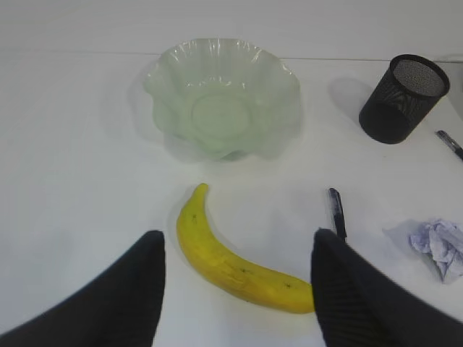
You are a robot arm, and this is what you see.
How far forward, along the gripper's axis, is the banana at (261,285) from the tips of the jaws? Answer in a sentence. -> The forward offset of the banana at (261,285) from the gripper's fingertips along the approach axis is 19.4 cm.
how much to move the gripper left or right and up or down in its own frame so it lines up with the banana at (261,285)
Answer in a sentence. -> The sideways and vertical offset from the gripper's axis to the banana at (261,285) is 2.7 cm to the right and 17.7 cm down.
